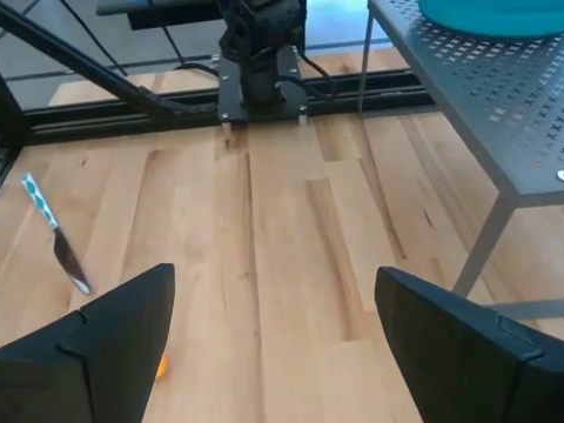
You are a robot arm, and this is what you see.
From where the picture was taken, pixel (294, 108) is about 52.2 centimeters away.
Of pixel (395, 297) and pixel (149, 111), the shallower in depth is pixel (395, 297).
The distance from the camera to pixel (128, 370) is 7.3 centimeters.
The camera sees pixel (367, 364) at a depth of 31.0 centimeters.
